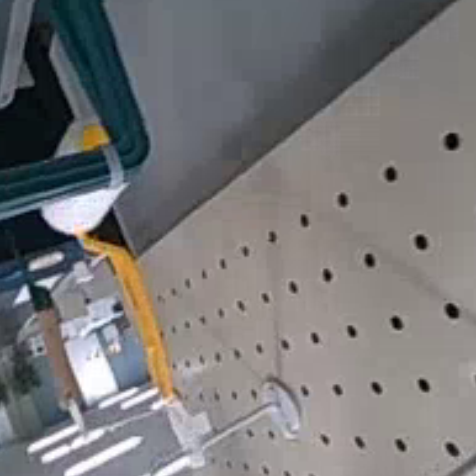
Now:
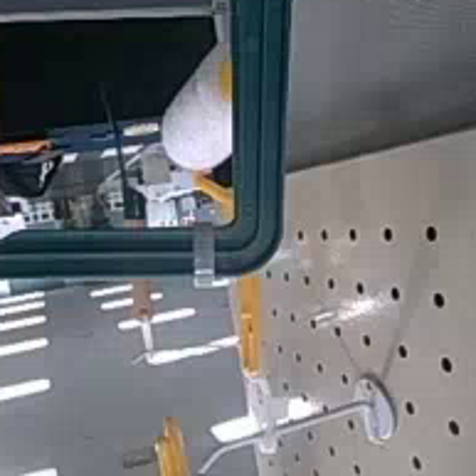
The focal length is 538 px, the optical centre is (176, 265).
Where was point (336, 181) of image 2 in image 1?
[200, 225]
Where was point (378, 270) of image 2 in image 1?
[248, 283]
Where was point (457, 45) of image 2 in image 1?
[253, 102]
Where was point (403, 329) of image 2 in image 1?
[279, 325]
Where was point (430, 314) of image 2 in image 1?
[292, 302]
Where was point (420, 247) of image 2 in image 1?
[268, 251]
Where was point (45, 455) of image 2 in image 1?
out of view
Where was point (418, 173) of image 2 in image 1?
[250, 196]
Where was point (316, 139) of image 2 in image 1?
[183, 204]
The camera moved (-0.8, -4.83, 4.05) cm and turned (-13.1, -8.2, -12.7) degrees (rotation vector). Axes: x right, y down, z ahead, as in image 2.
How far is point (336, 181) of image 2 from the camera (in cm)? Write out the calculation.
Same point in image 1: (200, 225)
Lens distortion: small
Corrected for the turn = (200, 225) rotated by (13.1, 8.2, 12.7) degrees = (304, 111)
Disparity in y = 111 - 181 = -70 px
Pixels from centre = 111 - 265 = -154 px
Depth = (focal length * move down - pixels from centre * move ahead) / disparity = (538 * (-4.83) - (-154) * 4.05) / (-70) = (-2598.54 - (-623.7)) / (-70) = -1974.84 / (-70) = 28.2 cm
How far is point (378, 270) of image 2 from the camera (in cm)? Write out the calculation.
Same point in image 1: (248, 283)
Lens distortion: small
Corrected for the turn = (248, 283) rotated by (13.1, 8.2, 12.7) degrees = (338, 183)
Disparity in y = 183 - 270 = -87 px
Pixels from centre = 183 - 265 = -82 px
Depth = (focal length * move down - pixels from centre * move ahead) / disparity = (538 * (-4.83) - (-82) * 4.05) / (-87) = (-2598.54 - (-332.1)) / (-87) = -2266.44 / (-87) = 26.1 cm
